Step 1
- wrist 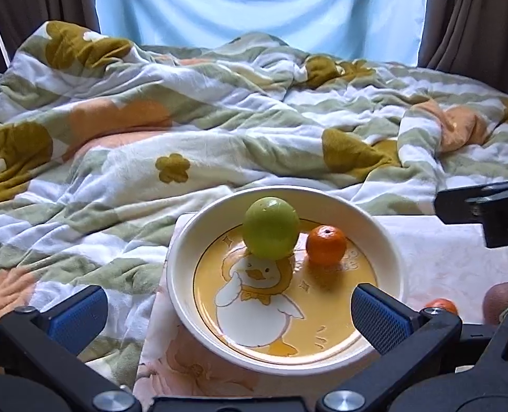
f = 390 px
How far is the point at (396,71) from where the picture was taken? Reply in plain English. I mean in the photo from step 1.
From the lens, the point at (396,71) is about 116.4 centimeters away.
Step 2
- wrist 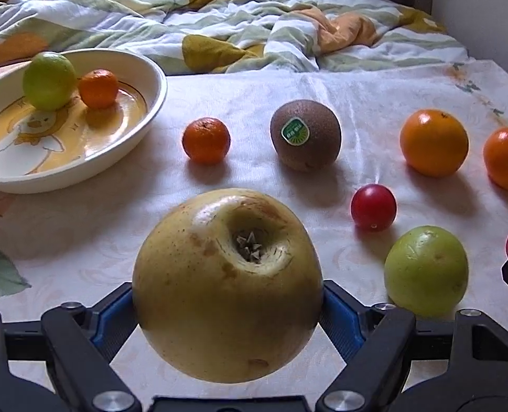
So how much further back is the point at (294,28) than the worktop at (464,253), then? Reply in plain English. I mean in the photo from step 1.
The distance from the camera to the point at (294,28) minus the distance to the worktop at (464,253) comes out to 103.0 centimeters.
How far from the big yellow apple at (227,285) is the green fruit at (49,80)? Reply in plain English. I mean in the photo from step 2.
The distance separating the green fruit at (49,80) and the big yellow apple at (227,285) is roughly 28.5 centimeters.
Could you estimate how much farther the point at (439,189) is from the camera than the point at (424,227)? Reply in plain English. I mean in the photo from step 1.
Measured from the camera, the point at (439,189) sits behind the point at (424,227) by 26.8 centimeters.
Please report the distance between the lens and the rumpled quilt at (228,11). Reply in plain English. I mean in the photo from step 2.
The distance from the camera to the rumpled quilt at (228,11) is 95.9 centimeters.
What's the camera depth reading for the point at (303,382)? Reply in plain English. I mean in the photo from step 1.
The distance between the lens and the point at (303,382) is 26.3 centimeters.
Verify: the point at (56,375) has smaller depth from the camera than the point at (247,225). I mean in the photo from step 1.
yes
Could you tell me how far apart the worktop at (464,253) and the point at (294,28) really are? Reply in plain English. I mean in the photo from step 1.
The distance separating the worktop at (464,253) and the point at (294,28) is roughly 126.4 centimeters.
